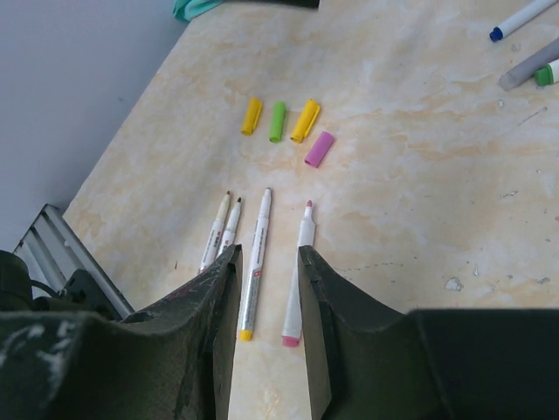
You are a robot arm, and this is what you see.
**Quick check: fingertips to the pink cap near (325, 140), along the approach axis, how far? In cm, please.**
Roughly 15.3cm

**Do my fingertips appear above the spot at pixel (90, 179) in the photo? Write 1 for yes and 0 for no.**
0

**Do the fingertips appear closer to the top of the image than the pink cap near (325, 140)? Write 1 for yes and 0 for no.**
0

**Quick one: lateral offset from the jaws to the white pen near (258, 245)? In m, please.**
0.013m left

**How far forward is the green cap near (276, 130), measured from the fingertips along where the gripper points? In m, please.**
Roughly 0.189m

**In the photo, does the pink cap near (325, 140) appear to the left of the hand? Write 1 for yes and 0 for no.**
0

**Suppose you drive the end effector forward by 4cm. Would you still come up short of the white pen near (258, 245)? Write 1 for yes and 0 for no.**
1

